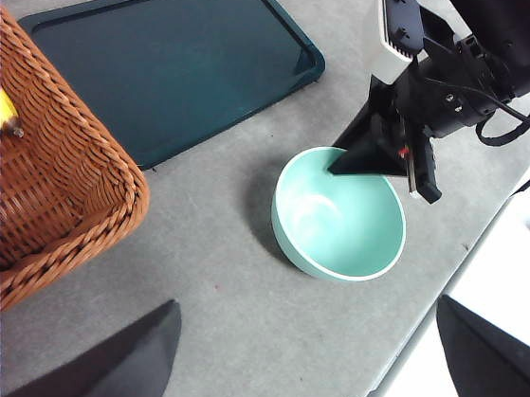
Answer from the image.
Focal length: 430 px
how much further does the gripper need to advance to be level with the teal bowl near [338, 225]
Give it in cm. 27.2 centimeters.
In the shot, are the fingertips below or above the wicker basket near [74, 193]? Below.
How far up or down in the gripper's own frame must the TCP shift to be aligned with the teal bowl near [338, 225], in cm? 8.9 centimeters down.
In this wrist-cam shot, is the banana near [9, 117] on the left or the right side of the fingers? Left.
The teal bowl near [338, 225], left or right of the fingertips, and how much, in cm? 2.5 centimeters to the right.
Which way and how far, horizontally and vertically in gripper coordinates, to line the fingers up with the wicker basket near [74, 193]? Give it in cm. 16.8 centimeters to the left and 2.8 centimeters down.
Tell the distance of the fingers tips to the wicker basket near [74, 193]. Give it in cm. 25.2 centimeters.
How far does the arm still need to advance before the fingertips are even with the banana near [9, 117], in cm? 18.1 centimeters.
